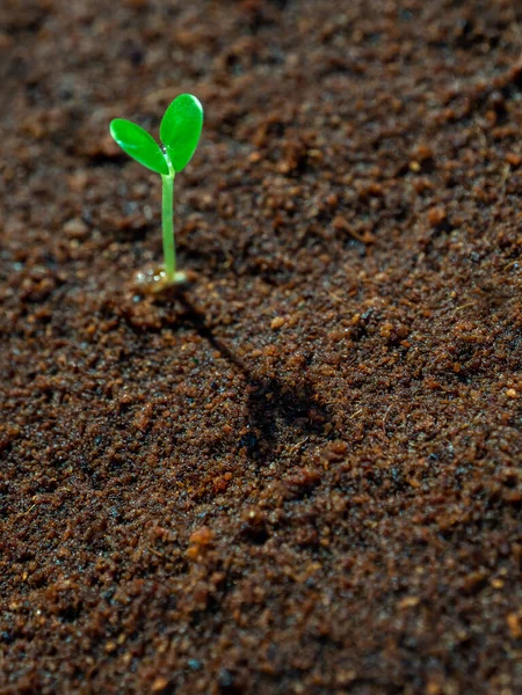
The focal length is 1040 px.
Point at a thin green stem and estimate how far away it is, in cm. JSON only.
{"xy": [168, 225], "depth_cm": 16.9}
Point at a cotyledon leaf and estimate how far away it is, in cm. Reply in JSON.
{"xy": [181, 129], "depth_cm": 15.8}
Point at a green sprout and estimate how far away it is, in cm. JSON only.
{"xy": [166, 161], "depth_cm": 16.1}
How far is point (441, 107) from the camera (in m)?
0.19
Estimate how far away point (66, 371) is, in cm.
17.3
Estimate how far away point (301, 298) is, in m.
0.17
